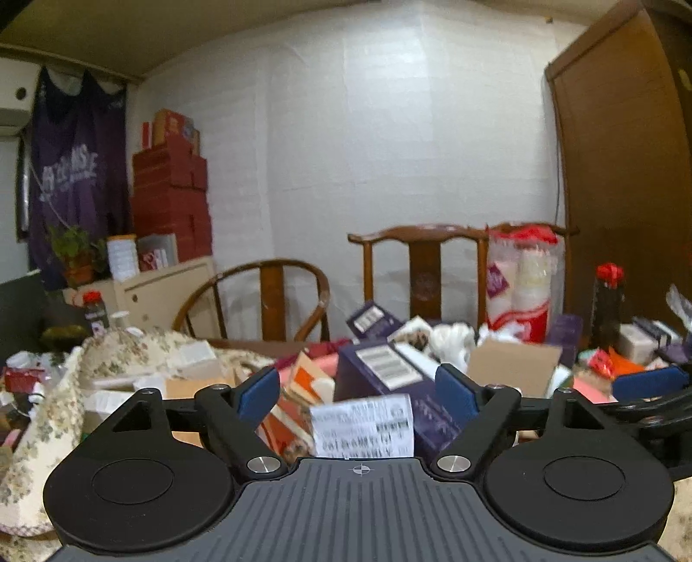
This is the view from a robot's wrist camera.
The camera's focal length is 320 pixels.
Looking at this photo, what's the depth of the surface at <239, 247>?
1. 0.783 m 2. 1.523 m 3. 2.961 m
2.
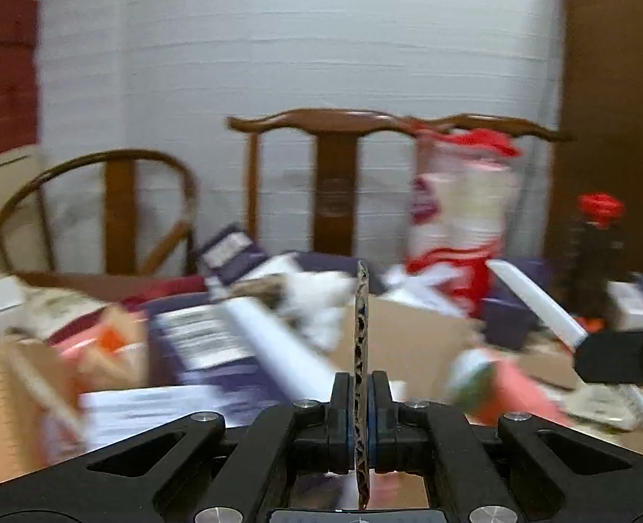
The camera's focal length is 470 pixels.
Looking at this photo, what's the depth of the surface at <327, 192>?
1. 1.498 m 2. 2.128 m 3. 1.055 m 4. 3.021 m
3.
